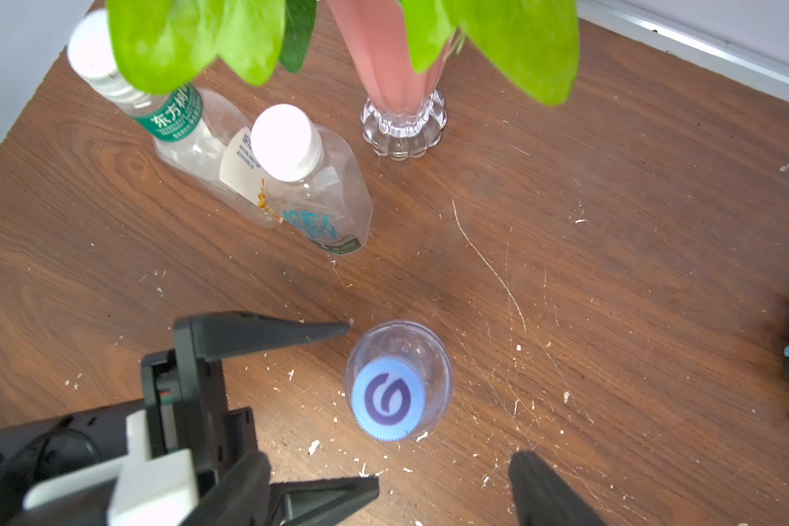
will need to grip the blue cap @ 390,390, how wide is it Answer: 3.2 cm
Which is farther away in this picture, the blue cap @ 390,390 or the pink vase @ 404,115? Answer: the pink vase
